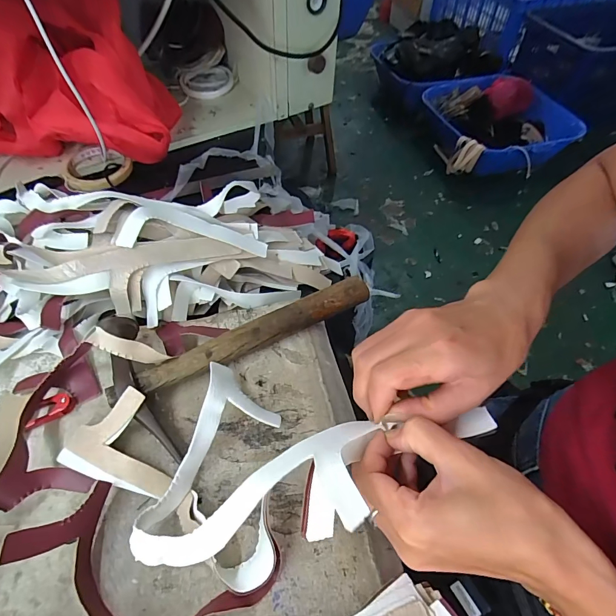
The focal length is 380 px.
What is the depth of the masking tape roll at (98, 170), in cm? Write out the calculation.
Edges: (64, 169), (132, 169)
Actual span ≈ 9.5 cm
Apparent span = 132 - 64 = 68 px
Depth = focal length · actual span / apparent span = 380 · 9.5 / 68 = 53.1 cm
